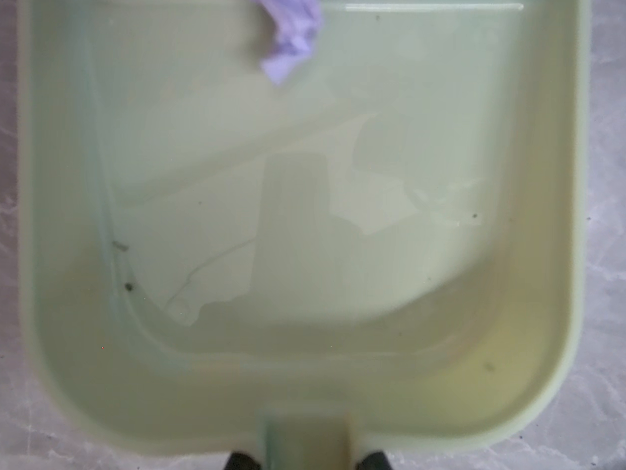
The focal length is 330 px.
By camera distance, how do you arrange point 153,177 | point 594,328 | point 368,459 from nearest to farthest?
point 368,459, point 153,177, point 594,328

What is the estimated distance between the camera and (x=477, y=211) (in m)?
0.095

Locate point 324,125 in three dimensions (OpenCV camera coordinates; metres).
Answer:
(0.003, -0.028, 0.091)

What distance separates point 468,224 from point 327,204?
0.040 meters

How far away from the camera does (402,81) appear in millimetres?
89

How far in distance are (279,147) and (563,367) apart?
82 mm

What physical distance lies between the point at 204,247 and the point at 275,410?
46 mm

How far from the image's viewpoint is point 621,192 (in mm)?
109

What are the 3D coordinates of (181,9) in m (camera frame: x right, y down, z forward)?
(-0.034, -0.055, 0.085)

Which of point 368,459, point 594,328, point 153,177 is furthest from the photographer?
point 594,328

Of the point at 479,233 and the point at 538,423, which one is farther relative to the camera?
the point at 538,423

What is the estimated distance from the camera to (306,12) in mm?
80

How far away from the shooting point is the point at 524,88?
91mm

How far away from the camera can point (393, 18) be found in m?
0.085

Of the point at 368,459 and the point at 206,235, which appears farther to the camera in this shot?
the point at 206,235

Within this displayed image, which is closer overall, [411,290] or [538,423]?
[411,290]

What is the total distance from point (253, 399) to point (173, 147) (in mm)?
66

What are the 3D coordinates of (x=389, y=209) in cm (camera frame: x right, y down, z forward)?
(2.1, -0.7, 9.5)

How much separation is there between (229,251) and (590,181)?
0.376 feet

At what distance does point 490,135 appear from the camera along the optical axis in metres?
0.093

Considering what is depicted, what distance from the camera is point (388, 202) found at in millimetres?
95

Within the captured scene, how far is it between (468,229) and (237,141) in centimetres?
6.9

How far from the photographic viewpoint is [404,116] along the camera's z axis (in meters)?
0.091
